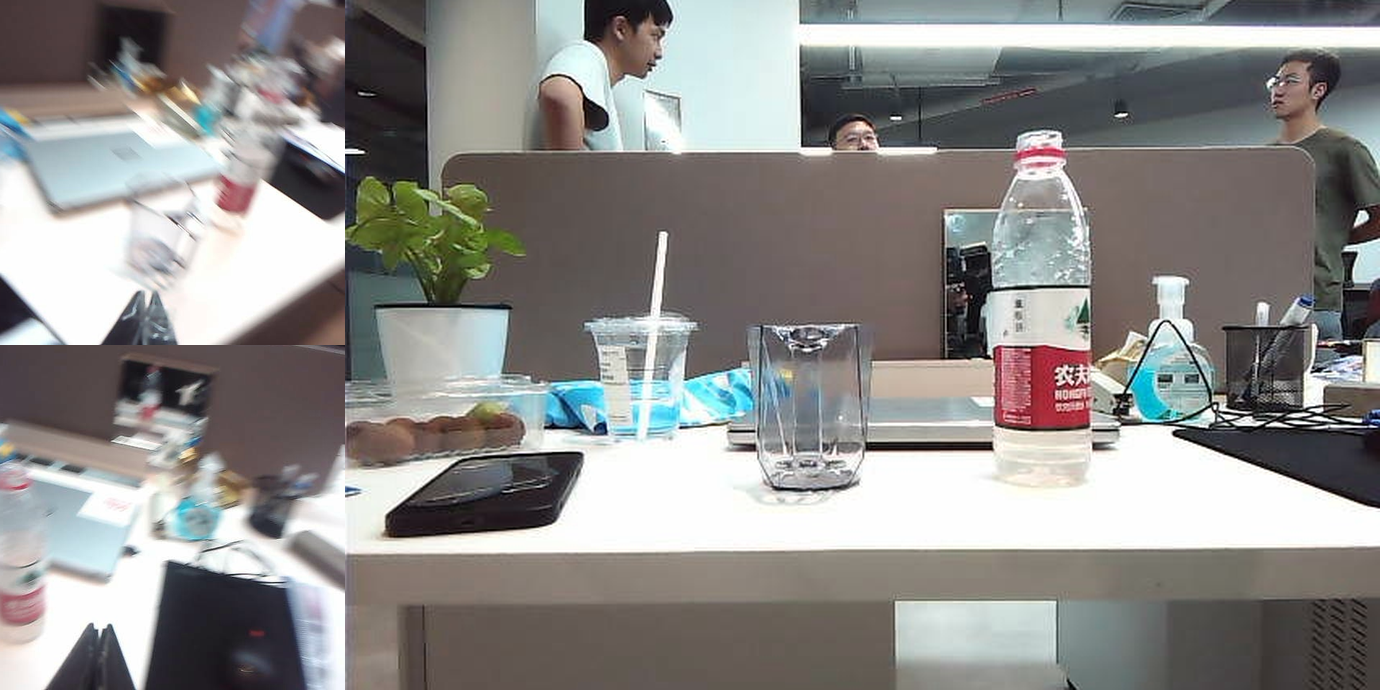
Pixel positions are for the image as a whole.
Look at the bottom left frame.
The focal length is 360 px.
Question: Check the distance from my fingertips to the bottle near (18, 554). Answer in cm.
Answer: Distance is 29.2 centimeters.

